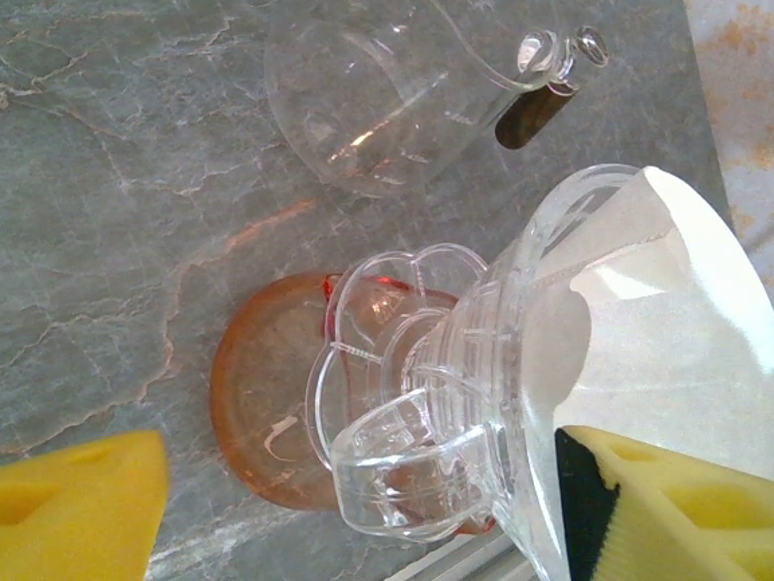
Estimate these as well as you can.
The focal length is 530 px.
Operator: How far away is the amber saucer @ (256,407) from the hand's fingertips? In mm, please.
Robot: Roughly 150mm.
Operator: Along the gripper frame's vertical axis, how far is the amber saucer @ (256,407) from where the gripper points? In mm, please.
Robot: 89mm down.
